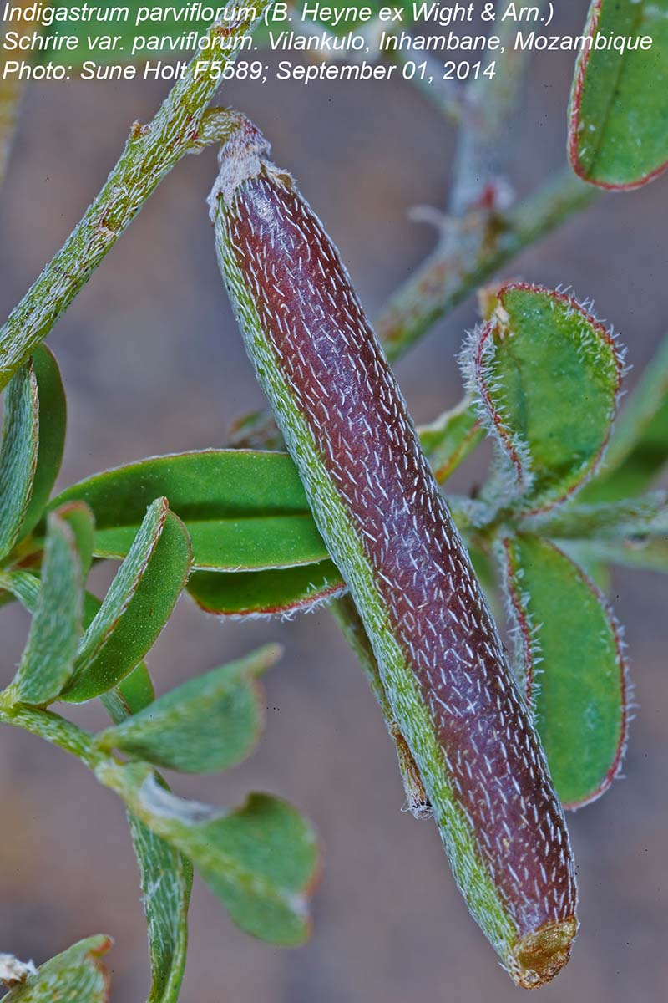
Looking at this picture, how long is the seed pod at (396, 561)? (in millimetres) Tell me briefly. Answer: Estimated 19 mm.
